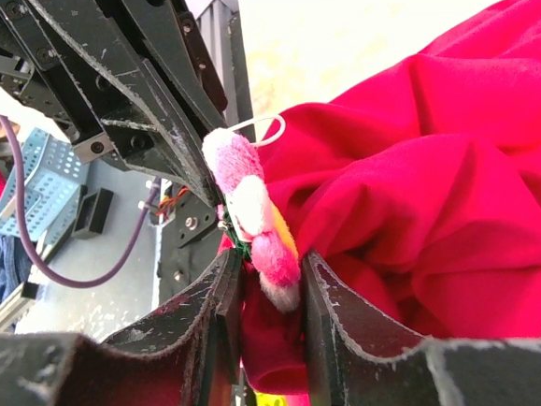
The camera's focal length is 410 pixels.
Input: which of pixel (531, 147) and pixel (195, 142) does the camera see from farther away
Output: pixel (531, 147)
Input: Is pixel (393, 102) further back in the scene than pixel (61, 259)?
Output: no
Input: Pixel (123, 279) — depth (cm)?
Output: 49.2cm
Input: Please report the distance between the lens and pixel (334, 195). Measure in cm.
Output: 15.4cm
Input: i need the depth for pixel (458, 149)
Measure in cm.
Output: 16.0cm
